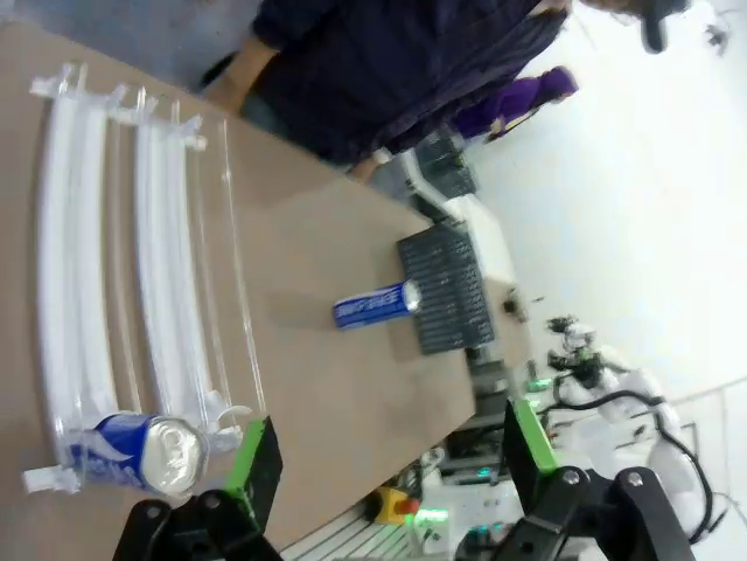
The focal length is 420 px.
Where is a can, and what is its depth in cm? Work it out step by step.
Location: (395, 300)
Edge pixels: (373, 291), (380, 322)
Size in pixels = sqrt((380 - 373)**2 + (322 - 291)**2) = 32 px
Physical size ~ 5.0 cm
Distance = focal length * physical size / size in pixels = 420 * 5.0 / 32 = 65.6 cm
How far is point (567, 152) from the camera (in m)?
4.264
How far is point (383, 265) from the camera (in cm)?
88.9
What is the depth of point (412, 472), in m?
1.035
